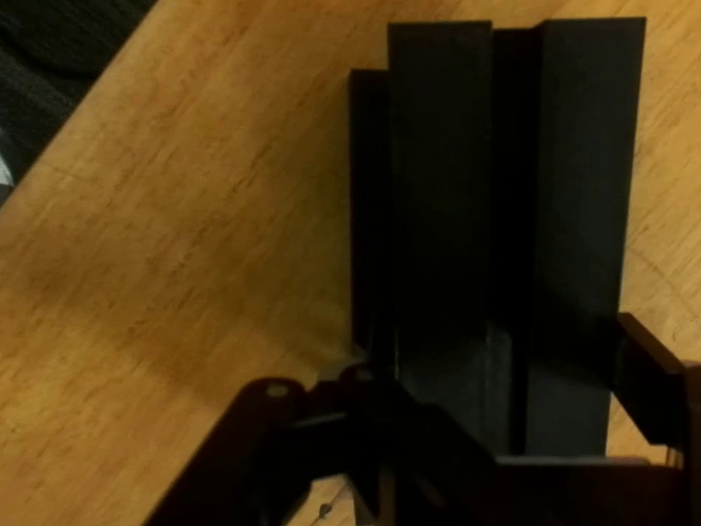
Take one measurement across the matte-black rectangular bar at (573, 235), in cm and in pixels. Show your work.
Physical span ≈ 2.4 cm
Opposite edges: (535, 235), (625, 237)
Span in the image = sqrt((625 - 535)^2 + (237 - 235)^2) = 90 px
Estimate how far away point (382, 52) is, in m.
0.169
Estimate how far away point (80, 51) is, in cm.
93.8
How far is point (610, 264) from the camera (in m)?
0.145
